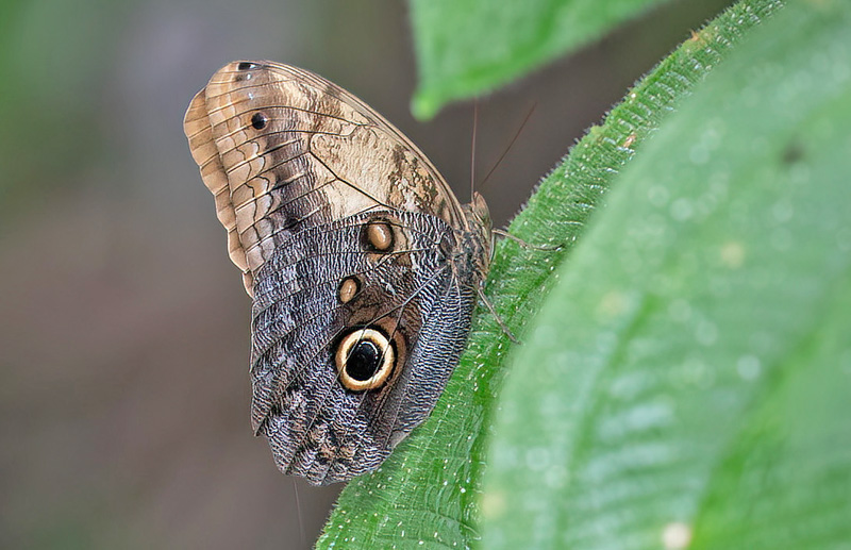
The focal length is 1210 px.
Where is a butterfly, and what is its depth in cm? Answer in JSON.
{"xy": [337, 262], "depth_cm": 27.2}
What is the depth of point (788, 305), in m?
0.14
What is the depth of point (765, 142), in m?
0.14
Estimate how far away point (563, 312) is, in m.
0.14
